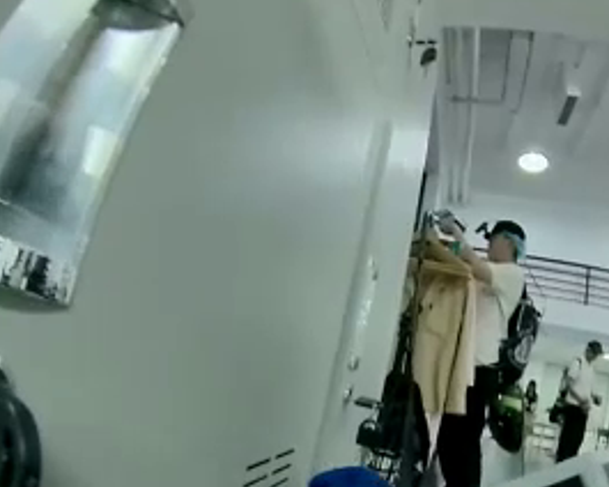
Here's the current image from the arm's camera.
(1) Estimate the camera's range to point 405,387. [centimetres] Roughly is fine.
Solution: 113 centimetres.
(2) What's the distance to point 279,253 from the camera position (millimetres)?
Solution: 185 millimetres.
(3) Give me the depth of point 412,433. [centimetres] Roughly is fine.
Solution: 108 centimetres.
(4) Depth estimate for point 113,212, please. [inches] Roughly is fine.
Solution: 4 inches.
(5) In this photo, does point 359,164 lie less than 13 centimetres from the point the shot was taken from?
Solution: No.
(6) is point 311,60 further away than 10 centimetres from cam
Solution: Yes.
